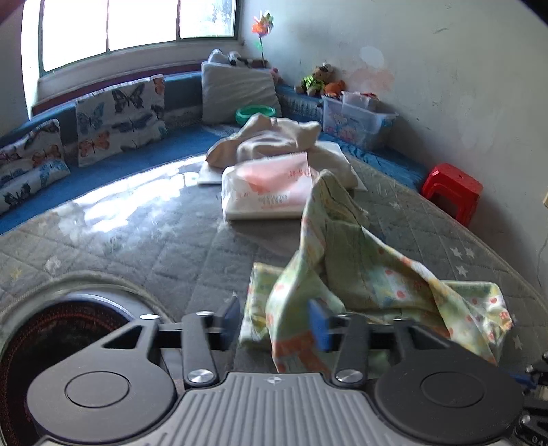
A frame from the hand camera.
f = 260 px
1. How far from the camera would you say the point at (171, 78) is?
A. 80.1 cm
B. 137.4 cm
B. 137.4 cm
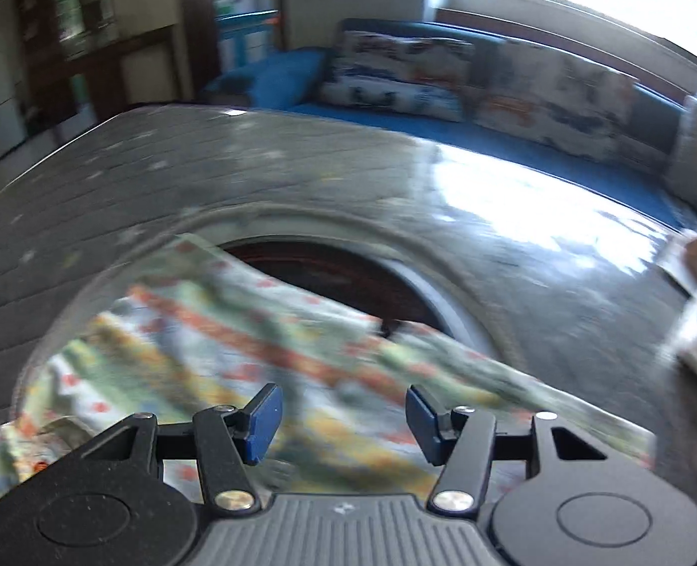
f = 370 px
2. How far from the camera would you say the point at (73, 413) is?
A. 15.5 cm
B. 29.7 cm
A. 15.5 cm
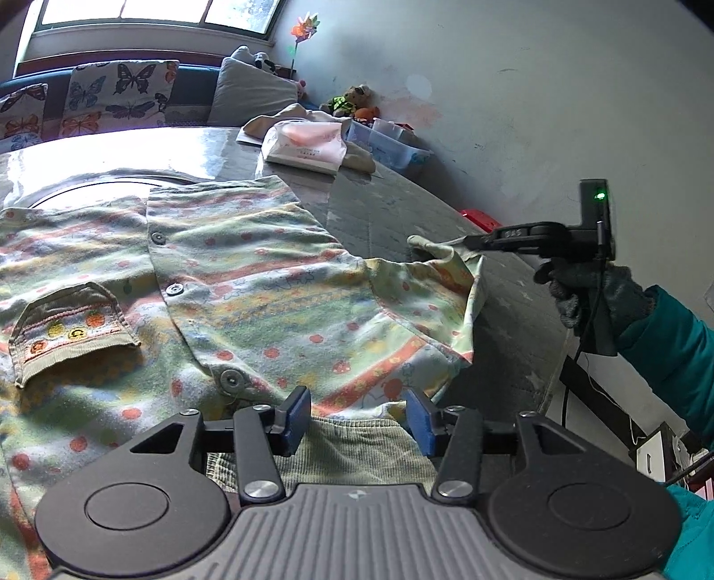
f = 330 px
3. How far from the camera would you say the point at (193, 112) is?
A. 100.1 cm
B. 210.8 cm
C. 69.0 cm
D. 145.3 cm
D. 145.3 cm
